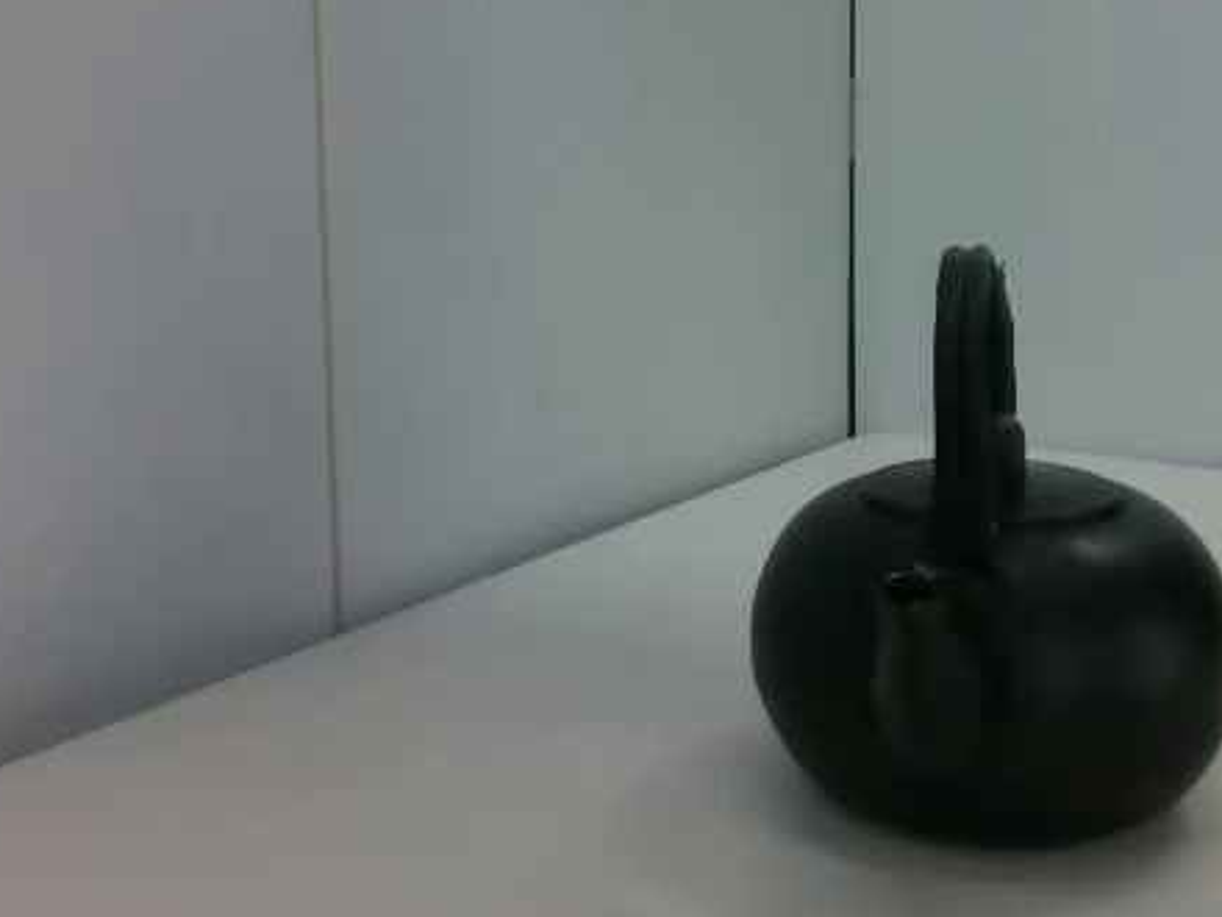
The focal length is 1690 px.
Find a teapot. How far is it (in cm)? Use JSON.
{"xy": [1001, 654], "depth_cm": 41.7}
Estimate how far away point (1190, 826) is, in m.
0.462
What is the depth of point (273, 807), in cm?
49.3
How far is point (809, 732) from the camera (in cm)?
44.9
